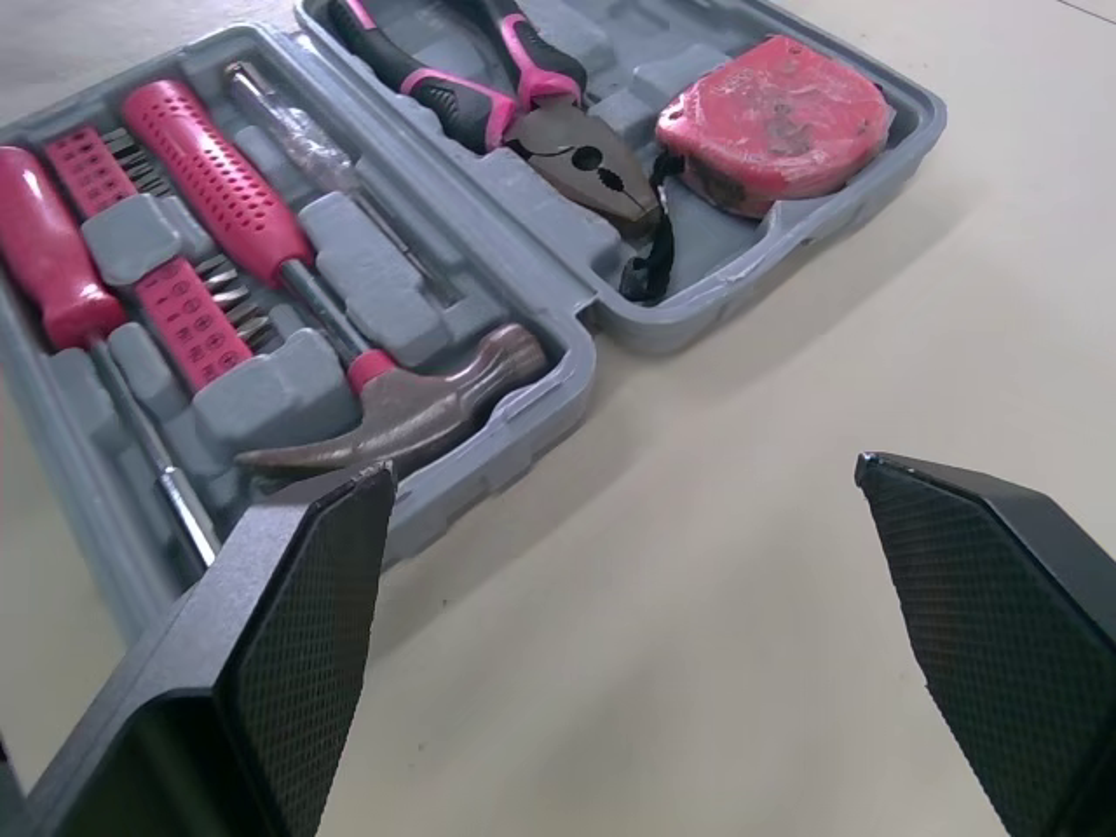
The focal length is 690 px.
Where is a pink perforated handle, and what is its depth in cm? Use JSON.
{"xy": [238, 204], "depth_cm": 19.9}
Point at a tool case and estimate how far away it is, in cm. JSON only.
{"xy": [529, 260], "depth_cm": 18.3}
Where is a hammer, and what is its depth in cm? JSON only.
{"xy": [415, 417], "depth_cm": 16.3}
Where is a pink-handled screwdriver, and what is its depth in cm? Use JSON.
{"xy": [44, 251], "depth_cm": 18.9}
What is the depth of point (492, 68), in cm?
23.5
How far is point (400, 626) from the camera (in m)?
0.153
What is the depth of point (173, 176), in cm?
21.7
